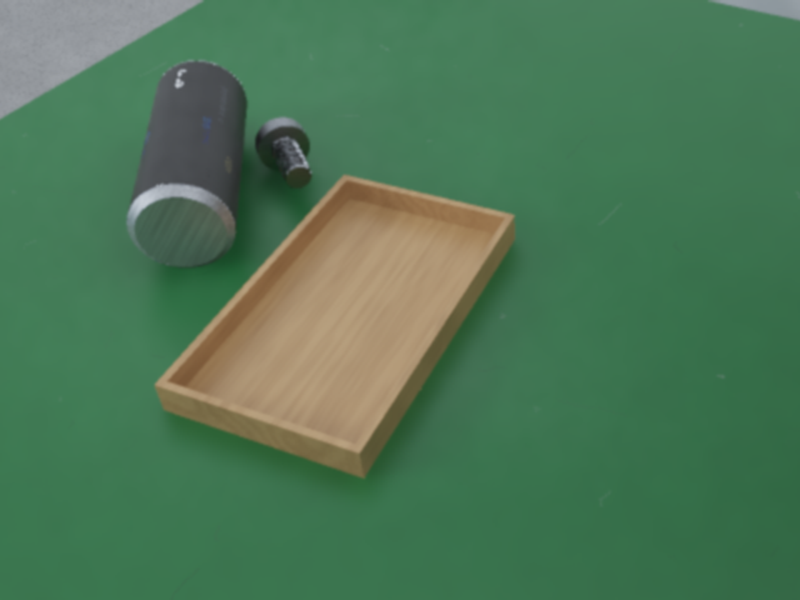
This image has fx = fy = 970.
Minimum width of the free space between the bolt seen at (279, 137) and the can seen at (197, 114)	6 mm
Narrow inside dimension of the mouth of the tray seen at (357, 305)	95 mm
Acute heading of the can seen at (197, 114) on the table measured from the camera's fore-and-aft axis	1 degree
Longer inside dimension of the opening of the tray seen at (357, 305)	163 mm
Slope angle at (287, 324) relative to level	0 degrees
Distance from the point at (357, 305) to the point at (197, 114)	147 mm
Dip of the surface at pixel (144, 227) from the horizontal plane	90 degrees
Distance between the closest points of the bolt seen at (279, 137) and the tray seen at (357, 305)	19 mm
